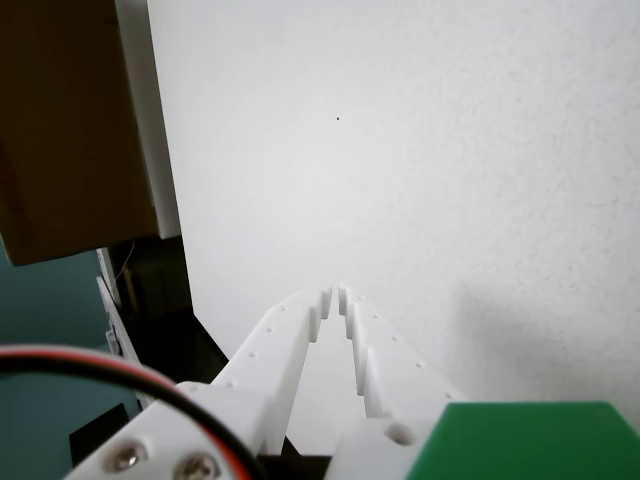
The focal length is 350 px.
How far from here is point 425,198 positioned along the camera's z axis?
0.483 ft

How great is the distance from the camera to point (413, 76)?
13.9 cm

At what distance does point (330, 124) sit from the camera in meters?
0.18

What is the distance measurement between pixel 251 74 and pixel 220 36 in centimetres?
5.7

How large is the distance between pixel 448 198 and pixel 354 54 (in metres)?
0.08

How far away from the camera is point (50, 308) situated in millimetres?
2127

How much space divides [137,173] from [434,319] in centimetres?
67.8

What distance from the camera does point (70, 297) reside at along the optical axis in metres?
2.17

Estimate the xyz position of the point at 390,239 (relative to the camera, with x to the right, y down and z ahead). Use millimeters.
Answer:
(35, -3, 167)

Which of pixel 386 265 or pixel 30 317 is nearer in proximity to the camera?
pixel 386 265

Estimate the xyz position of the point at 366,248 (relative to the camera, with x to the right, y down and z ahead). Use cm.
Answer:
(2.6, 0.2, 18.3)

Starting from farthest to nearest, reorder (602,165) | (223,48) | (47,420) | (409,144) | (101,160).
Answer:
(47,420)
(101,160)
(223,48)
(409,144)
(602,165)

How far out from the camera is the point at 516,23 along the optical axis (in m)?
0.11

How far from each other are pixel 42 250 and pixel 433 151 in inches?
29.49

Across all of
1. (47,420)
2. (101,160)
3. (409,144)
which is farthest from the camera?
(47,420)

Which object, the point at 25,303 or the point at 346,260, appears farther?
the point at 25,303

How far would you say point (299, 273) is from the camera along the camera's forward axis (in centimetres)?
24.3

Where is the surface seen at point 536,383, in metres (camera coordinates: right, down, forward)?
(0.082, 0.052, 0.131)

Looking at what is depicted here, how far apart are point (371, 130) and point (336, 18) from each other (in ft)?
0.17

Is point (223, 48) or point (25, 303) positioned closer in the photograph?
point (223, 48)

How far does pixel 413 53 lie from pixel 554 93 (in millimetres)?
55

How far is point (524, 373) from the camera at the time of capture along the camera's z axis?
133 millimetres

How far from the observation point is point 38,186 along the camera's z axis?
1.989 feet
